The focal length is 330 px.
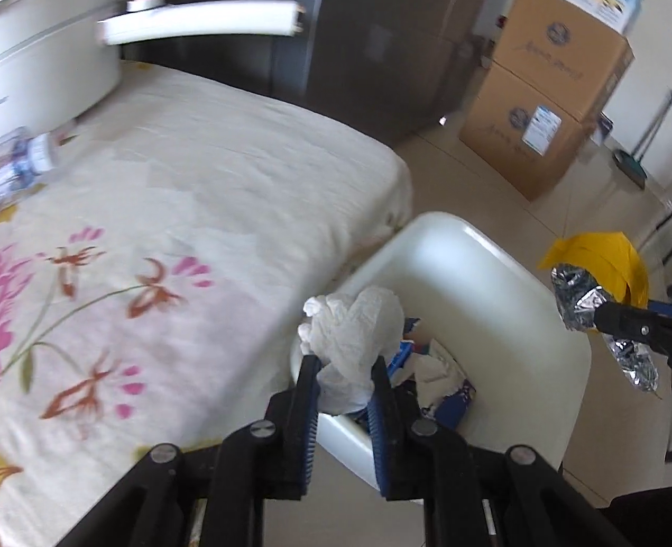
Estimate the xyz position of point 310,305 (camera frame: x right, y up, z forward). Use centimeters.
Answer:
(-1.1, -1.4, 14.6)

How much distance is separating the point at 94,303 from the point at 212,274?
0.230ft

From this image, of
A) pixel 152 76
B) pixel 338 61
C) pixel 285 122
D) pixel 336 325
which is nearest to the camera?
pixel 336 325

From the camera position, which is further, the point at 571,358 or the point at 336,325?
the point at 571,358

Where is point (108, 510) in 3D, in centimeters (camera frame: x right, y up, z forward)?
(-4.8, -4.8, 4.1)

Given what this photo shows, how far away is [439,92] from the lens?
0.78 metres

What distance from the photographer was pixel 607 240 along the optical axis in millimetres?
146

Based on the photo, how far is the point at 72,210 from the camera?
0.17 metres

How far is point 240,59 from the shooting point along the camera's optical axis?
0.42 meters

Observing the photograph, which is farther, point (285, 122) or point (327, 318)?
point (285, 122)

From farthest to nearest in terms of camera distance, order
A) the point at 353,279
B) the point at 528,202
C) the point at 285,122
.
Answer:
the point at 528,202, the point at 285,122, the point at 353,279

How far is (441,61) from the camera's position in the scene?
643 millimetres

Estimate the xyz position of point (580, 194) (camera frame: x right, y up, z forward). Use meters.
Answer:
(0.971, 0.328, 1.003)

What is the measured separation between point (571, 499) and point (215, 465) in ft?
0.26

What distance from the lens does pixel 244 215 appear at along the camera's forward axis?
18.8cm

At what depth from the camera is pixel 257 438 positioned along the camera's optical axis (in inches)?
2.78

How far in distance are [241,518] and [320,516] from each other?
1.298 ft

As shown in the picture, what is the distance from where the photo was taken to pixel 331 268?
0.627ft

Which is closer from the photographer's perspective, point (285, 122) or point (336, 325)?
point (336, 325)

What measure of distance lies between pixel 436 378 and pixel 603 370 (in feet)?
1.80

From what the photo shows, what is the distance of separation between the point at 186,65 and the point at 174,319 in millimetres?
615

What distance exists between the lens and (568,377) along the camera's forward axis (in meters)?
0.24

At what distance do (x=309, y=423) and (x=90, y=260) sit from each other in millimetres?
164
